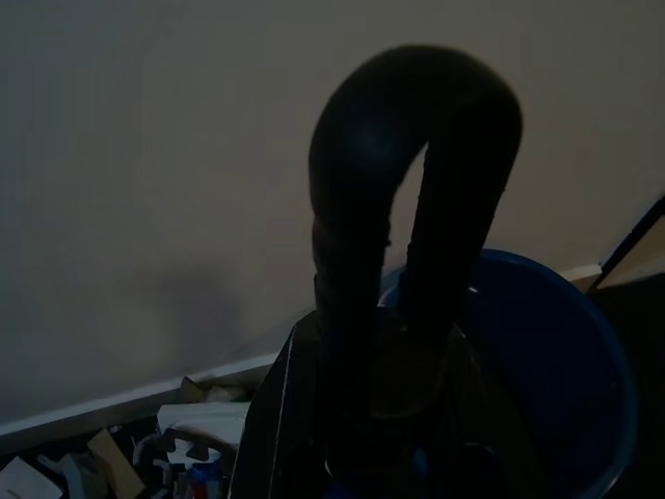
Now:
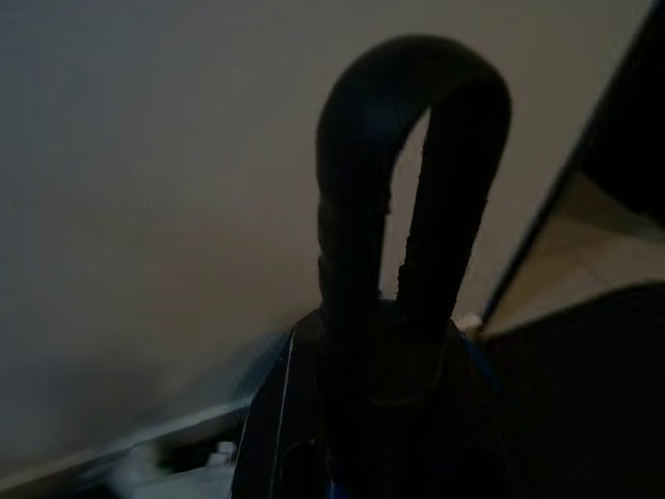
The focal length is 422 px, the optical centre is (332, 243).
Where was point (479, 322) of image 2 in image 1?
[599, 273]
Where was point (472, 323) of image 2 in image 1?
[589, 274]
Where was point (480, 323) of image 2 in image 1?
[600, 274]
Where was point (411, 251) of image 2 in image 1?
on the gripper
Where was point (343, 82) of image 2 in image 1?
on the gripper
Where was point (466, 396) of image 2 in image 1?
on the gripper
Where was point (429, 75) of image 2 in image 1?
on the gripper
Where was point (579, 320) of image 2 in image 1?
out of view
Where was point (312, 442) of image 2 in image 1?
on the gripper
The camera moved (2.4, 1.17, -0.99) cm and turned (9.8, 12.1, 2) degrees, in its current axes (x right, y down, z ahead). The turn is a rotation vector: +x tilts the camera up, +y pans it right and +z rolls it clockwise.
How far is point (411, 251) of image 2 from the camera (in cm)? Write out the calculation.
In image 1: it moves with the camera, so can't triangulate
Estimated depth ≈ 6.7 cm
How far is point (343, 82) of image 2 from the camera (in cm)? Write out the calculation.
In image 1: it moves with the camera, so can't triangulate
Estimated depth ≈ 5.4 cm
